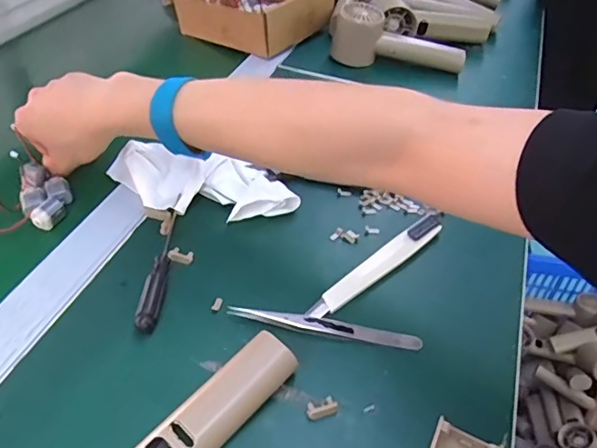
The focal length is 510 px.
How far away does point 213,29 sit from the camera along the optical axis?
63.3 centimetres

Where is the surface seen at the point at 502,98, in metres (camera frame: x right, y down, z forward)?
(0.247, -0.151, 0.614)

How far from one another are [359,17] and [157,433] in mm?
481

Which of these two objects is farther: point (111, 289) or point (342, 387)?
point (111, 289)

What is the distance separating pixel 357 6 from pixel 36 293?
45.6cm

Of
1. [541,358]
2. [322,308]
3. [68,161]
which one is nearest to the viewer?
[322,308]

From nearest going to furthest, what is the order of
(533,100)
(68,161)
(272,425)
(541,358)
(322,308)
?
(272,425), (322,308), (68,161), (533,100), (541,358)

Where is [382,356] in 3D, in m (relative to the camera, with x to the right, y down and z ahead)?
(0.056, 0.089, 0.345)

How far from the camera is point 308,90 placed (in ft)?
1.04

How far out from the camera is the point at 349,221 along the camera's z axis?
433mm

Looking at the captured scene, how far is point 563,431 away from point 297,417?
737 mm

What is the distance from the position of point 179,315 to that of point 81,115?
0.17 meters

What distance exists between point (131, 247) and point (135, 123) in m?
0.10

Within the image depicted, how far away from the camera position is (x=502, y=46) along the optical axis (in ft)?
2.17

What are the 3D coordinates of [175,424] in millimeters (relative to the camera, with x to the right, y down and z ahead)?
(-69, 113, 290)

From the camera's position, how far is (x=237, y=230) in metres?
0.42

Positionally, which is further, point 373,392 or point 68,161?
point 68,161

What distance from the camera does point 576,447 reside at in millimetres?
827

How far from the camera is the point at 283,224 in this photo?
42.7cm

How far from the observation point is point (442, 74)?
1.976 ft

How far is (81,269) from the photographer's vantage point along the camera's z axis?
379mm

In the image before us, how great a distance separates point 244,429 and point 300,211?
0.614 feet

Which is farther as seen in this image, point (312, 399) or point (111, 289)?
point (111, 289)
